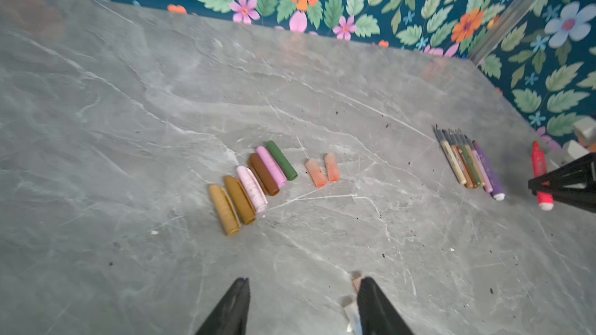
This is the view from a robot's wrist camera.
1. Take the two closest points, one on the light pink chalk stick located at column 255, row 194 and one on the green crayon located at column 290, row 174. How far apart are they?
3.5cm
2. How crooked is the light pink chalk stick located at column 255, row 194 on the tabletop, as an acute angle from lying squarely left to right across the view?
59 degrees
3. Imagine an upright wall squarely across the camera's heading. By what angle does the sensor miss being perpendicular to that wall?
36 degrees
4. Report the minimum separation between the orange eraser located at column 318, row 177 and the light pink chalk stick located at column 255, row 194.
7.0cm
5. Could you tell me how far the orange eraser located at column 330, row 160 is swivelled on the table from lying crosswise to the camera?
80 degrees
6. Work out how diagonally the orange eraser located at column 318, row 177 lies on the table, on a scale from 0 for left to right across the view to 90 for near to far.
64 degrees
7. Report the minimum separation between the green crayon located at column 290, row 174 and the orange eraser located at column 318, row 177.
2.6cm
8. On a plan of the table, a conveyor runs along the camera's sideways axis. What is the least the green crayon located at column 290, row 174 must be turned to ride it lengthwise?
53 degrees
